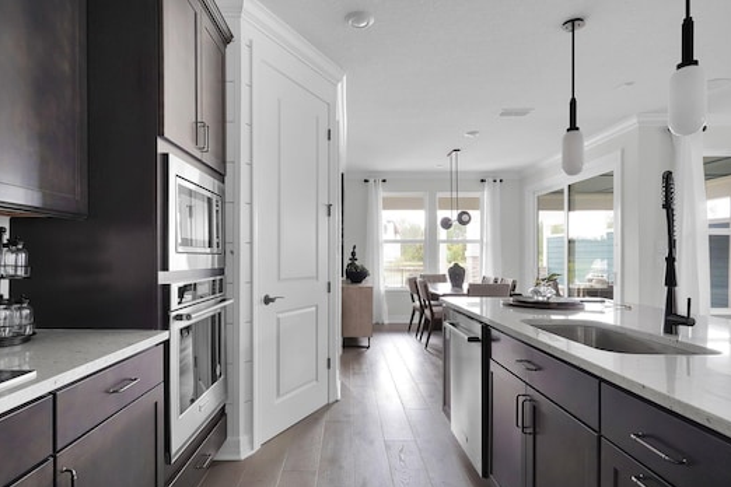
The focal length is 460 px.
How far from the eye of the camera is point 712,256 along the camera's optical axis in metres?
5.22

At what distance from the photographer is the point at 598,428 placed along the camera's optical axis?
122 cm

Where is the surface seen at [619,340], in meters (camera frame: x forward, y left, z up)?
(1.93, -1.04, -0.40)

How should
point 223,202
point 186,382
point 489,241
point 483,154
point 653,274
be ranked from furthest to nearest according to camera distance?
point 489,241 → point 483,154 → point 653,274 → point 223,202 → point 186,382

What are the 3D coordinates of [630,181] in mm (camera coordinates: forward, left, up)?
(5237, -2910, 682)

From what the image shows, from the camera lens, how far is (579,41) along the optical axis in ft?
10.4

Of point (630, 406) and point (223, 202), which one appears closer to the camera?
point (630, 406)

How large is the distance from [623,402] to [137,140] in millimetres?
1726

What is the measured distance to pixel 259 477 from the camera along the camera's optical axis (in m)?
2.29

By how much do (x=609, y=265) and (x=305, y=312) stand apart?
4.55 metres

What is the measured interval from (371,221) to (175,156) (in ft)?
20.1

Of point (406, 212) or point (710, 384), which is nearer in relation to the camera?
point (710, 384)

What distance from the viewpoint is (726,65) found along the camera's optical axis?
11.9 feet

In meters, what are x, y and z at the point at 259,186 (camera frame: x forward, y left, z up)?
(2.69, 0.62, 0.33)

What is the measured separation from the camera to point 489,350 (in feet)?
7.05

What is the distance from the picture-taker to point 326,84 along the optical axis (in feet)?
11.3

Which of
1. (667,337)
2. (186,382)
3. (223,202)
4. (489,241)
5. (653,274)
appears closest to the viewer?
(667,337)

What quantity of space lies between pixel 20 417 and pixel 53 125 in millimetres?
978

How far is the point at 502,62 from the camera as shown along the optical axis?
3.49 m

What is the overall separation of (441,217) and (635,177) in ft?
11.1

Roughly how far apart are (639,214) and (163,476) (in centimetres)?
517

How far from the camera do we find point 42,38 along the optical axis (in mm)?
1414

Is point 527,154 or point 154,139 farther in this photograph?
point 527,154
